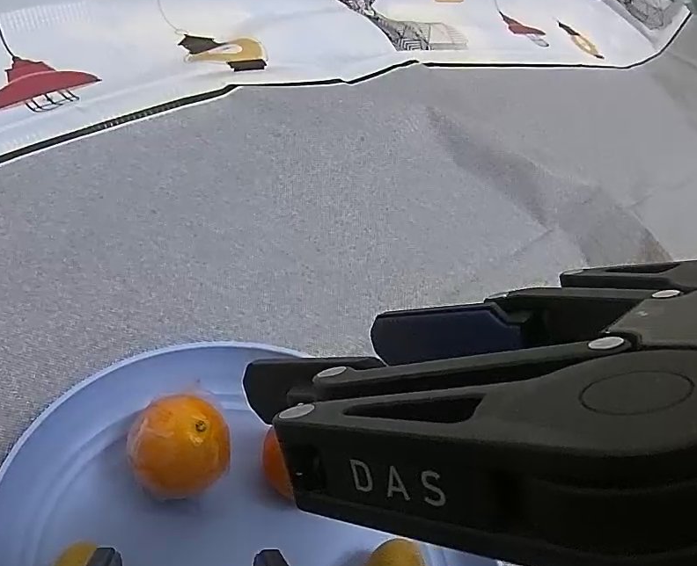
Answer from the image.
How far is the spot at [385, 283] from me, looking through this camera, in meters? Depth: 0.360 meters.
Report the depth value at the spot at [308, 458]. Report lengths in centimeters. 11.8 centimeters or so.
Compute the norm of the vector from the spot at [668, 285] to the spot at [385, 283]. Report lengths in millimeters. Roughly 210 millimeters.
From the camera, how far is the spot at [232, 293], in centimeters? Its depth is about 31.7 centimeters.
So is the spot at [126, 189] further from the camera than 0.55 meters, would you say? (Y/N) N.
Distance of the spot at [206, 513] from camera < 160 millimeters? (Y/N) N.
